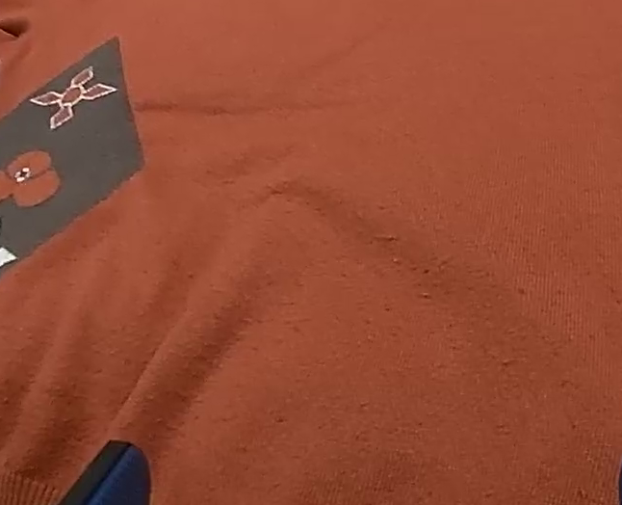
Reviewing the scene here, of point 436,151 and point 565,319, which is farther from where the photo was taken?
point 436,151

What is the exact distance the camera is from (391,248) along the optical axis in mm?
224

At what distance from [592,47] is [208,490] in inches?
10.31

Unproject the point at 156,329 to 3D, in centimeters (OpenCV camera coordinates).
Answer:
(-6.4, 3.1, 23.7)

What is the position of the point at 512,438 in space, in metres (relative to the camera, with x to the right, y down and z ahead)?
(0.059, 0.055, 0.162)

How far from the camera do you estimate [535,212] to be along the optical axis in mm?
210

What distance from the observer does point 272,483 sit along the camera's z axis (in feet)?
0.591

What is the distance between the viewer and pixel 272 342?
0.215m

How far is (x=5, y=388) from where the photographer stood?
0.784 ft

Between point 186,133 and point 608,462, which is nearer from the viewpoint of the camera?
point 608,462

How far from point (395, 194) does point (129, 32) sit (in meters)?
0.260

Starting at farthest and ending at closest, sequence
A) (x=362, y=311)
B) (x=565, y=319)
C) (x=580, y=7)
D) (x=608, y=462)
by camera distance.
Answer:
(x=580, y=7), (x=362, y=311), (x=565, y=319), (x=608, y=462)

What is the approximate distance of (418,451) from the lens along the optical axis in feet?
0.558

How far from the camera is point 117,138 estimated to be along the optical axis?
1.057 feet

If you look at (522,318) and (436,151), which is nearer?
(522,318)

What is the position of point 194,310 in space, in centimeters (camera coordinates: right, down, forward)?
(-4.7, 2.3, 23.5)

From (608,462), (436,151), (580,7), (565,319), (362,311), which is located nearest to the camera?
(608,462)

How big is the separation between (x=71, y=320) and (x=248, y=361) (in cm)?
9.4

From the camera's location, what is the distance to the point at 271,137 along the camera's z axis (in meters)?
0.288

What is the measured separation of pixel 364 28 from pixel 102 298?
20.3 centimetres

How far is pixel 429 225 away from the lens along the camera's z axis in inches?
8.85

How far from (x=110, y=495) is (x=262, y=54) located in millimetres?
285

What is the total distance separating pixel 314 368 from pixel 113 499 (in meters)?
0.111
